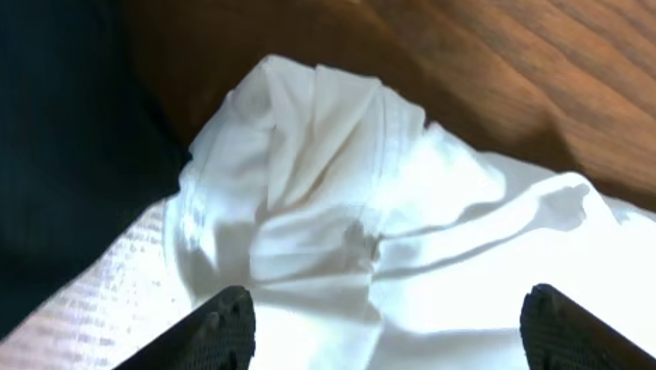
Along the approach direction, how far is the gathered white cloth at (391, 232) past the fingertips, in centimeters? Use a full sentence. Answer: Along the tool axis, the gathered white cloth at (391, 232) sits beyond the tool tip by 7 centimeters.
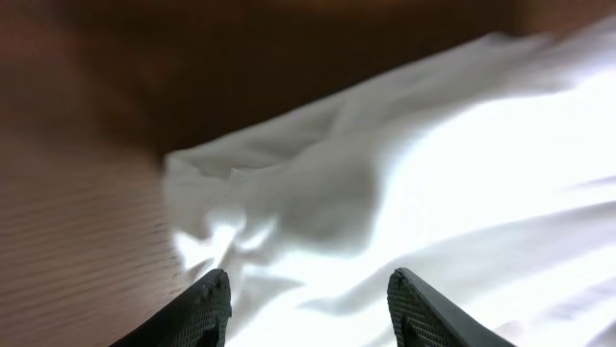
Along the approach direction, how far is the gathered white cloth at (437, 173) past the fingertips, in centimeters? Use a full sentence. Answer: Along the tool axis, the gathered white cloth at (437, 173) sits beyond the tool tip by 10 centimeters.
